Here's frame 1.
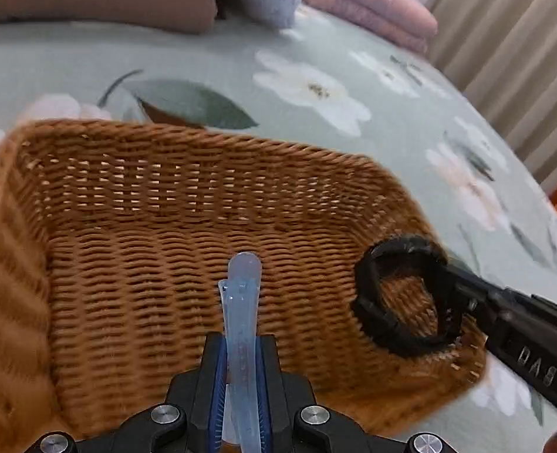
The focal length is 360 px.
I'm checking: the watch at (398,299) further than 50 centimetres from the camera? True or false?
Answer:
False
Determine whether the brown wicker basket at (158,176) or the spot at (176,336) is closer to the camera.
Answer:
The spot at (176,336)
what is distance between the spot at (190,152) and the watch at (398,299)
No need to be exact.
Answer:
18 centimetres
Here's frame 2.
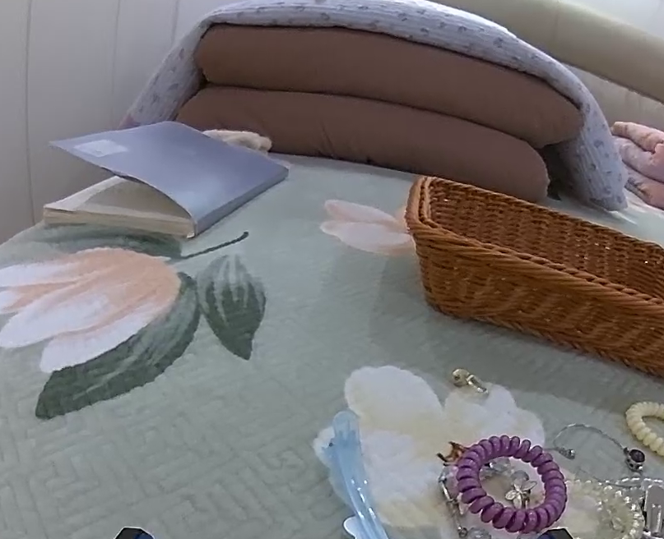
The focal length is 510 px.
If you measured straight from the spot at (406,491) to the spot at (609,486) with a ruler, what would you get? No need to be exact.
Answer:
11 centimetres
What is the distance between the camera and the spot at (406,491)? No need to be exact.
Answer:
20 centimetres
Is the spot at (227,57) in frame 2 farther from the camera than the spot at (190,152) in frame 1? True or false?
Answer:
True
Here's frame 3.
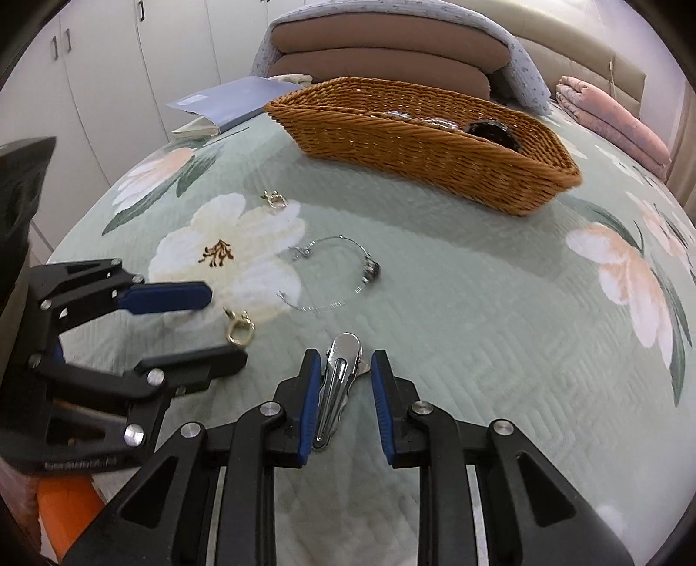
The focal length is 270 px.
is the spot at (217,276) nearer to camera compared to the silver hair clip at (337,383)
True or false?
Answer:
False
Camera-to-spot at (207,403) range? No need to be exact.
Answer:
11 centimetres
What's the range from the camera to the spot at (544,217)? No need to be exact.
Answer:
19 centimetres
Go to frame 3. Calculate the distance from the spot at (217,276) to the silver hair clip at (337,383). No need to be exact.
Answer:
11 centimetres
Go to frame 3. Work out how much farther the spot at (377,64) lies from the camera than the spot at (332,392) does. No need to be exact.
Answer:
36 centimetres
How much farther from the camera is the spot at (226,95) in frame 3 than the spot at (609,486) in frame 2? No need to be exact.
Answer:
17 centimetres
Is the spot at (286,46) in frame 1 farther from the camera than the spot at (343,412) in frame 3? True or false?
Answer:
True
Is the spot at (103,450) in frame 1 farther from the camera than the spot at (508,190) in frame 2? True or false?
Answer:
False
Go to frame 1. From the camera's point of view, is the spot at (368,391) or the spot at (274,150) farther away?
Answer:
The spot at (274,150)
